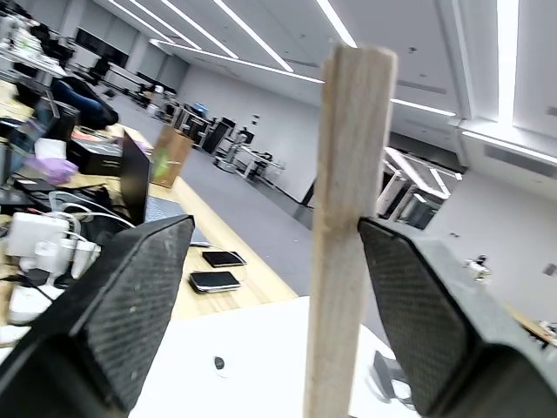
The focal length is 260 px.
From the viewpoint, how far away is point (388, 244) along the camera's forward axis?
7.7 centimetres

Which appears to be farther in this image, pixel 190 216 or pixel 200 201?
pixel 200 201

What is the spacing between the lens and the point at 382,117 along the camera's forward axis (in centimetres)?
9.8

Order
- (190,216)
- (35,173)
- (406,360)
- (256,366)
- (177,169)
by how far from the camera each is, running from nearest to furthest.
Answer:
(406,360)
(190,216)
(256,366)
(35,173)
(177,169)

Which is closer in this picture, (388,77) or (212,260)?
(388,77)

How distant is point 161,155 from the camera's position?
4.094 feet

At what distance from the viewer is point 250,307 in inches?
28.15

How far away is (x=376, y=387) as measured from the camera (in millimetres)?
668

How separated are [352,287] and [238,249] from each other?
943mm

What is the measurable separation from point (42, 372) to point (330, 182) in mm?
92

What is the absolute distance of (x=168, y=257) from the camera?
80 mm

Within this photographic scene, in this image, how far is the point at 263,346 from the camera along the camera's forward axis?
610mm

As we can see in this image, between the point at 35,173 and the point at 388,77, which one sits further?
the point at 35,173

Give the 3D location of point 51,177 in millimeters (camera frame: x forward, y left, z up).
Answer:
(781, 665, 112)

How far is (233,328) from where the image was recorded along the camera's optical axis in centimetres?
61.3

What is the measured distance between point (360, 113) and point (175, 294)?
91 millimetres

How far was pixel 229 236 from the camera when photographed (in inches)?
43.68

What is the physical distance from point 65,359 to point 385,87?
118mm

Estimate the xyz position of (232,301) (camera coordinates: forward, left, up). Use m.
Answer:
(0.711, 0.119, -0.233)

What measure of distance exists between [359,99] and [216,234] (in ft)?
3.307

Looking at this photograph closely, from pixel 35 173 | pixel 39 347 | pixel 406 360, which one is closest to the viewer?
pixel 39 347

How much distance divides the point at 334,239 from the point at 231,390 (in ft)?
1.591

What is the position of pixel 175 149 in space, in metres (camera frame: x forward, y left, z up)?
(1.230, 0.472, 0.307)
